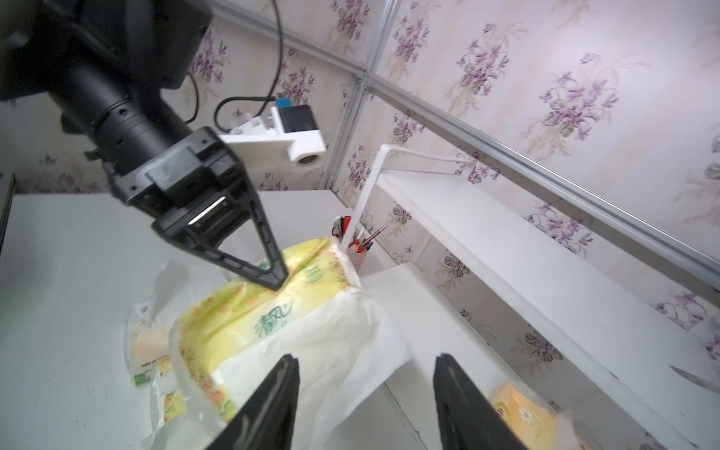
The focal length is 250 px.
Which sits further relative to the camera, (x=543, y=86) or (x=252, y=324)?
(x=543, y=86)

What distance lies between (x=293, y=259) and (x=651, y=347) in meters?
0.282

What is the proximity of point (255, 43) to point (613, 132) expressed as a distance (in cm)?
75.6

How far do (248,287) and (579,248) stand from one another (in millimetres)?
602

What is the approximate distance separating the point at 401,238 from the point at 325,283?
61.1cm

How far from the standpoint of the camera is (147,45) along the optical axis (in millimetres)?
161

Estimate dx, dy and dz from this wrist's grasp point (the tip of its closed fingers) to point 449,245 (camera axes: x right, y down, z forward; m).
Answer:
(0.071, -0.034, 0.114)

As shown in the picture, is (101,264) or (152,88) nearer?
(152,88)

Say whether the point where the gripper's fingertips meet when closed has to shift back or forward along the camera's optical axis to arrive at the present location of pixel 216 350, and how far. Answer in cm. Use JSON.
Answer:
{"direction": "forward", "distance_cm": 6.6}

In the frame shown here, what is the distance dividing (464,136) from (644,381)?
0.518m

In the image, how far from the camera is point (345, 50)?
725 millimetres

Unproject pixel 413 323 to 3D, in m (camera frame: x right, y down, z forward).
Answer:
(0.072, 0.132, 0.357)

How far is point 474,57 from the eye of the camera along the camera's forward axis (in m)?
0.592

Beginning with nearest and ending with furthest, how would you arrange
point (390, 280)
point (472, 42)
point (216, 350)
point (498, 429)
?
point (498, 429)
point (216, 350)
point (390, 280)
point (472, 42)

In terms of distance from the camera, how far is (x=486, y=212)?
0.957 ft

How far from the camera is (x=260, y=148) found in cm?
19.7

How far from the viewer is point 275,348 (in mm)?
165

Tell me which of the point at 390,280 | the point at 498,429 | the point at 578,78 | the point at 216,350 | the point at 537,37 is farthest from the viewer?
the point at 537,37

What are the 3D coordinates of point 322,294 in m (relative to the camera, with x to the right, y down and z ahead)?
(-0.030, 0.050, 0.189)

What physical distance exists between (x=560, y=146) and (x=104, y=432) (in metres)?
0.801

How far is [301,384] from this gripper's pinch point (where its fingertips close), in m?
0.087

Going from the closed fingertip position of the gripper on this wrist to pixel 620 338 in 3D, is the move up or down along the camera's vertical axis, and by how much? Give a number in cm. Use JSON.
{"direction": "down", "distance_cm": 2.7}

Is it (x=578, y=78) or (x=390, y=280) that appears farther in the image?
(x=578, y=78)

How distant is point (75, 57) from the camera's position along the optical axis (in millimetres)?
167

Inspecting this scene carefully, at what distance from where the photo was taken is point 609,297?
0.236m

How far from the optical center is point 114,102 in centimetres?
17.4

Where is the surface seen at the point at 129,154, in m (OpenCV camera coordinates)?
(-0.161, -0.044, 0.174)
